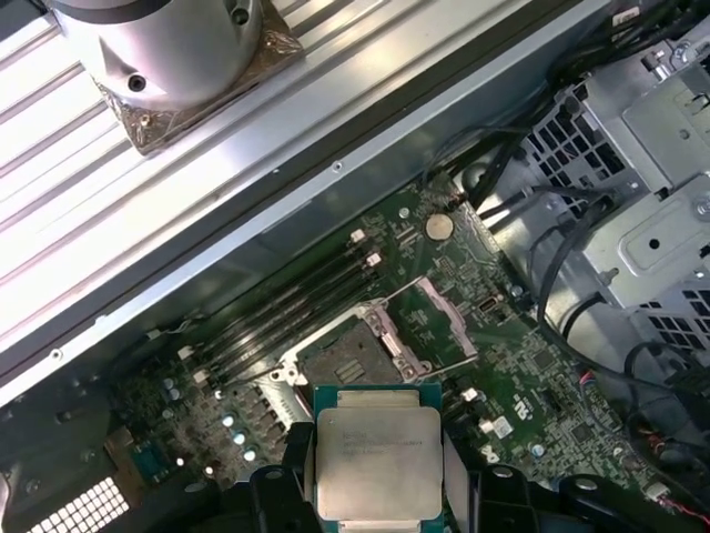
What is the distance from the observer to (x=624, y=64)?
0.252m

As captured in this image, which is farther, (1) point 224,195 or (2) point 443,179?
(1) point 224,195

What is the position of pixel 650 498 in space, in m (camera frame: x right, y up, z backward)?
(0.213, -0.161, -0.310)

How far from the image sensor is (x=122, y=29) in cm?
27.2

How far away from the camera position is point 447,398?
31.4 cm

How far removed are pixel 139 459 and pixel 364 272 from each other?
20.8cm

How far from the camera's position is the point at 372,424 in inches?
5.96

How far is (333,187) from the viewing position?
18.6cm

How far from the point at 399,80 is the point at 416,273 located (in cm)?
16.2

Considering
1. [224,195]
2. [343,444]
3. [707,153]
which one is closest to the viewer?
[343,444]

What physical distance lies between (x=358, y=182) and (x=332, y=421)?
14.3 cm

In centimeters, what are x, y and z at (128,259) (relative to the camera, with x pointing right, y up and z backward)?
(-18.2, 1.0, -35.5)

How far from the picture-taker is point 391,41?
0.363 meters

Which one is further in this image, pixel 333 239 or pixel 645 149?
pixel 333 239

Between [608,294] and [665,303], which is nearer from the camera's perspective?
[608,294]

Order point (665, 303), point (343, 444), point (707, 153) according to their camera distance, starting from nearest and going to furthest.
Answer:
point (343, 444)
point (707, 153)
point (665, 303)

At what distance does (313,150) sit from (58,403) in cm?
20.0

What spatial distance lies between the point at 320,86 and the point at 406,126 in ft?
0.683

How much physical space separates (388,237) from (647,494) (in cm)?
26.1

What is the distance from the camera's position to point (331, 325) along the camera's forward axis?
0.322 m

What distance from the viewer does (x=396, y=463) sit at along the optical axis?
14.9 cm

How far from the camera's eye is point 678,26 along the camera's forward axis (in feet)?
0.754

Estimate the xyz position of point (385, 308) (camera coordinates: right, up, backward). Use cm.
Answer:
(2.4, -2.7, -32.3)
